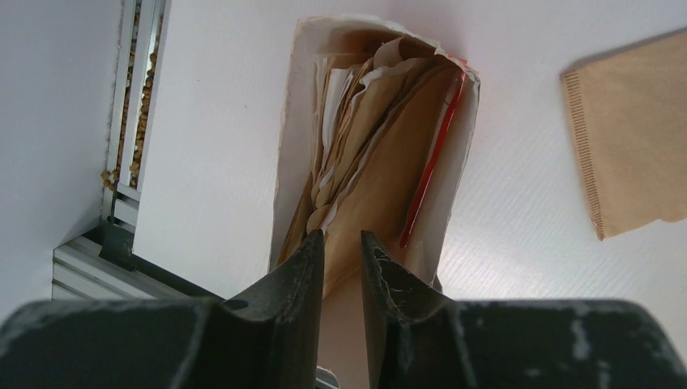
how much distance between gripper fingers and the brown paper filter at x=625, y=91 18.4 centimeters.
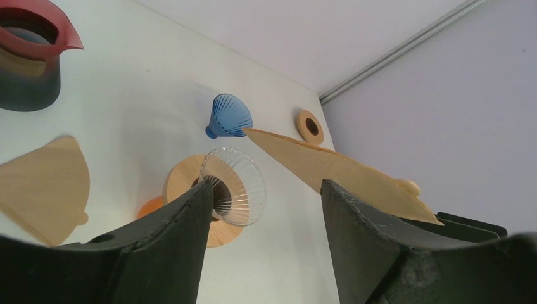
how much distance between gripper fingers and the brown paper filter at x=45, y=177 35.2 centimeters.
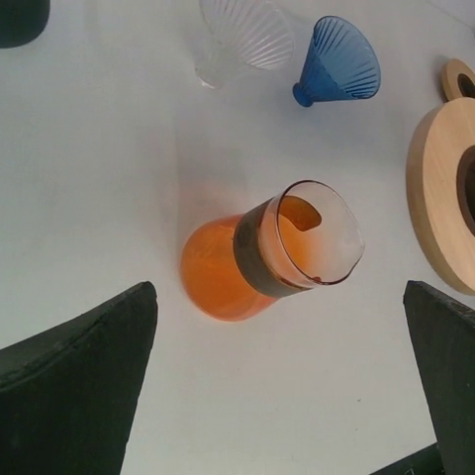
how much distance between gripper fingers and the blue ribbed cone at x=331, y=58 38.1 centimeters.
